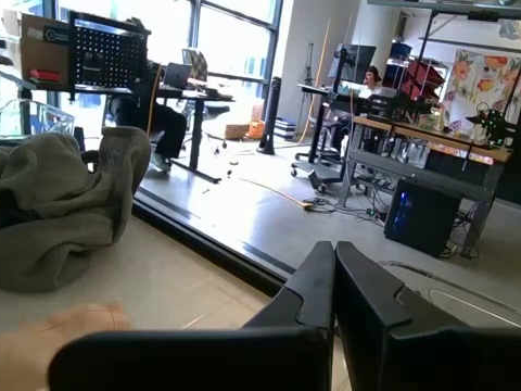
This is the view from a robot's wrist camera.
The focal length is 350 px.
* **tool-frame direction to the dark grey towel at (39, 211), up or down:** down
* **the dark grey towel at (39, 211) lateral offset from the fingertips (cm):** left: 27.7
